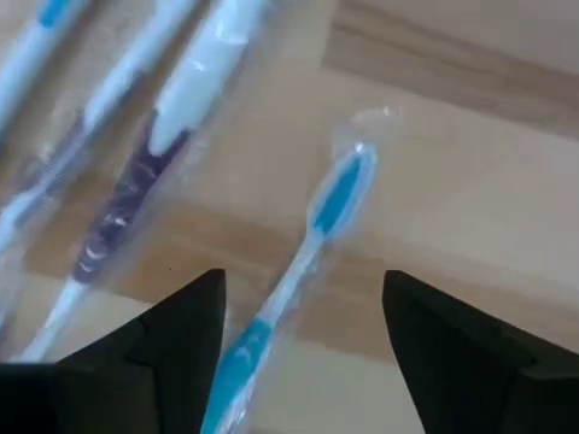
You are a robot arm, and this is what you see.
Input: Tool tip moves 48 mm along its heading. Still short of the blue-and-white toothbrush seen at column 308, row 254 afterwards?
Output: No
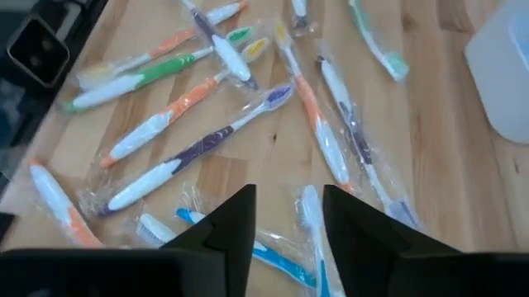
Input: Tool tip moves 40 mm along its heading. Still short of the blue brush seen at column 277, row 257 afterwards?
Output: Yes
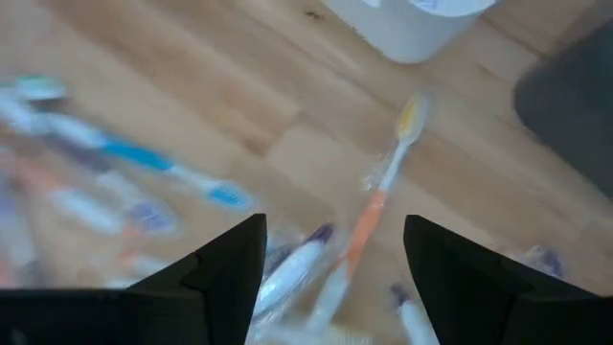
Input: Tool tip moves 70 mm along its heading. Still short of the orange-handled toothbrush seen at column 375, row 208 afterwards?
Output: Yes
